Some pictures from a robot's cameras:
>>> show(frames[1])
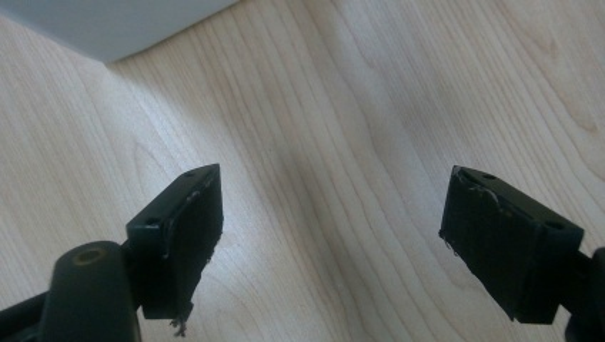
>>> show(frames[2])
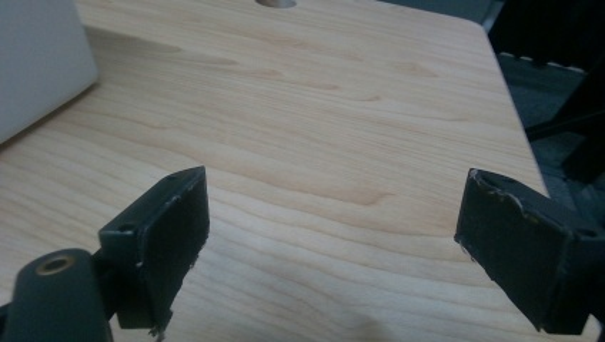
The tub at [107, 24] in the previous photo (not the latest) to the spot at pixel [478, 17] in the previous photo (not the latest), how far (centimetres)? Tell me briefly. approx 18.2 cm
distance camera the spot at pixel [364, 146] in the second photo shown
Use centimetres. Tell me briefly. The camera is 19.3 cm from the spot at pixel [364, 146] in the second photo shown.
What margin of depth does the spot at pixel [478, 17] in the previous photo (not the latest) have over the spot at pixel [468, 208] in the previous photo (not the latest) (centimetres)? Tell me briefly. It's 8.0 cm farther away.
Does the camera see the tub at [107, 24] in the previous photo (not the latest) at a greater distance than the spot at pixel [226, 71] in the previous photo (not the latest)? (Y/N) N
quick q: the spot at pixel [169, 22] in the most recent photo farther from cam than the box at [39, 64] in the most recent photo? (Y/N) Y
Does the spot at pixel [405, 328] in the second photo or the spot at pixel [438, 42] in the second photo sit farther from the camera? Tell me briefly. That's the spot at pixel [438, 42] in the second photo.
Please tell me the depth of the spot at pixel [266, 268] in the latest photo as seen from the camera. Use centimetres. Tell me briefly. Roughly 12.9 cm.
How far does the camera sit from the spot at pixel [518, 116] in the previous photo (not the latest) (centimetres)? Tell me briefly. It's about 16.8 cm away.
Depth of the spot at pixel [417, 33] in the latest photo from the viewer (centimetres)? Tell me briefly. Looks like 34.3 cm.
